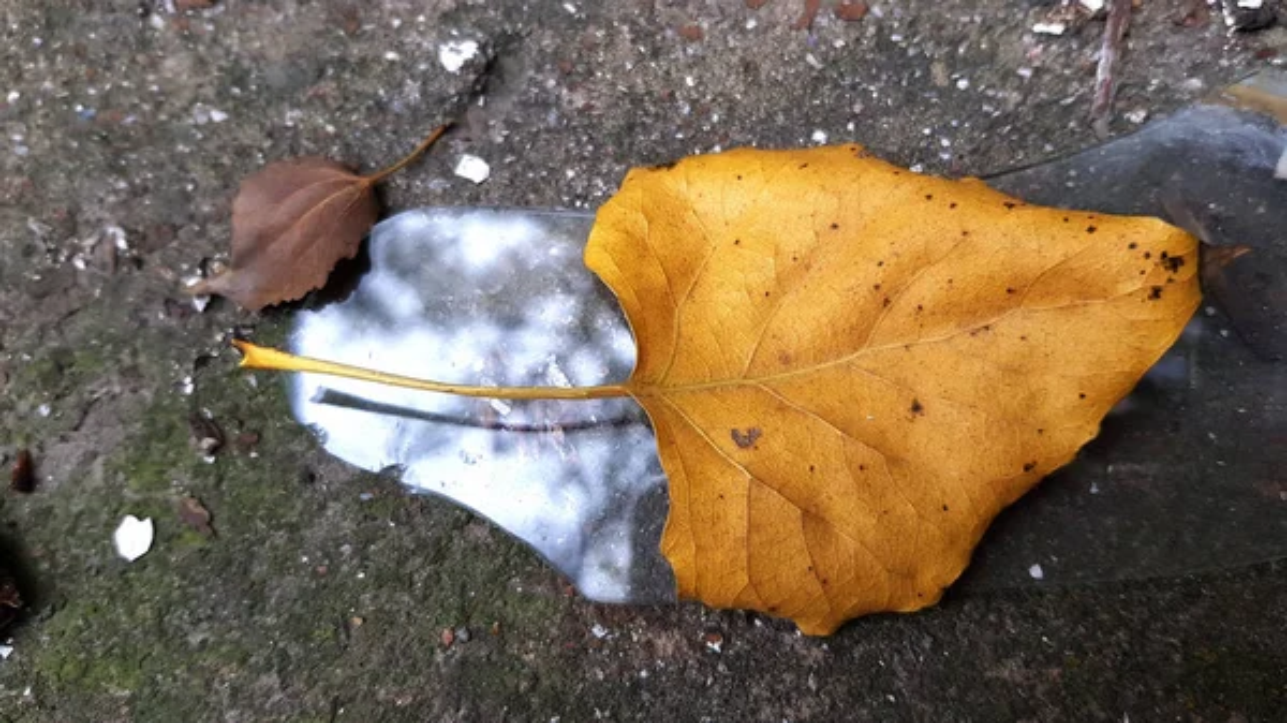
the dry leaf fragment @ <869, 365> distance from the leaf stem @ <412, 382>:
66 mm
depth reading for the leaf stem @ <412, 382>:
231 mm
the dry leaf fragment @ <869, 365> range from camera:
216 mm
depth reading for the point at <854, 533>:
220 mm
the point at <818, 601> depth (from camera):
223 mm
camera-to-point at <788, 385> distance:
218 mm
